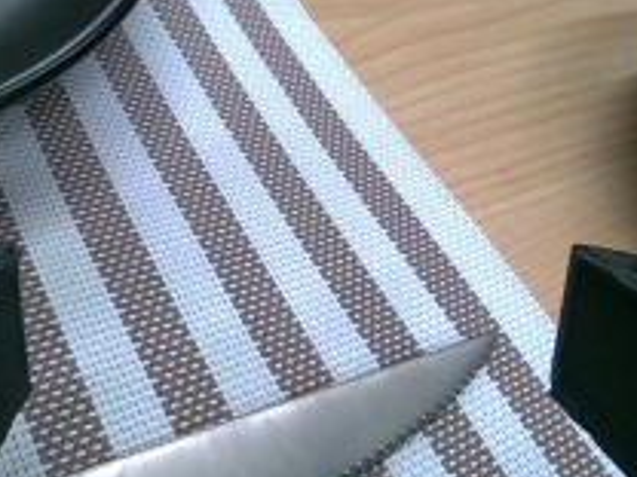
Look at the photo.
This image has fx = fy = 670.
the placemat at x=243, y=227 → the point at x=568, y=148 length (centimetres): 11
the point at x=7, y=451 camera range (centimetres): 10
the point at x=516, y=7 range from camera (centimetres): 26
